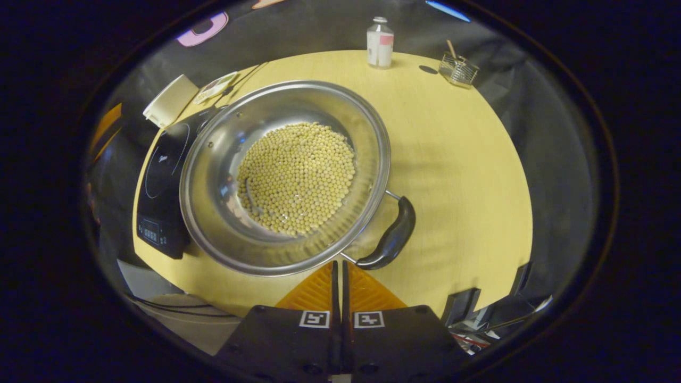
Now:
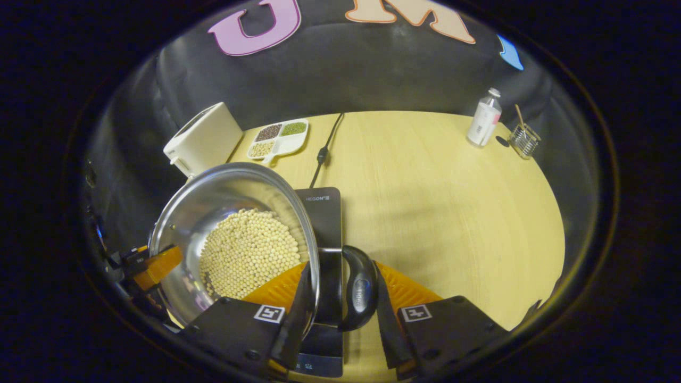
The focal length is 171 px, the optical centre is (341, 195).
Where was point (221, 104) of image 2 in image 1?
[182, 75]
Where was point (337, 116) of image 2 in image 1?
[263, 65]
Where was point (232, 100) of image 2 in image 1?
[191, 71]
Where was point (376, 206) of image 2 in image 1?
hidden
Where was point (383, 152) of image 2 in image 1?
[273, 83]
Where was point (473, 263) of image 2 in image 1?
[301, 156]
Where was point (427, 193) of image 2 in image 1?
hidden
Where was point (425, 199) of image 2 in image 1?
hidden
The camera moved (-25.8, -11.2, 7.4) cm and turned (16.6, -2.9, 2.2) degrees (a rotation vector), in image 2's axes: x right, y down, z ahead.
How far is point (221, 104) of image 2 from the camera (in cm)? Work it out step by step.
Match in image 1: (182, 75)
Lens distortion: too large to triangulate
Depth by eye ≈ 29.4 cm
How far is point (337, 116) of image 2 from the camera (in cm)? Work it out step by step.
Match in image 1: (263, 65)
Lens distortion: too large to triangulate
Depth by eye ≈ 45.2 cm
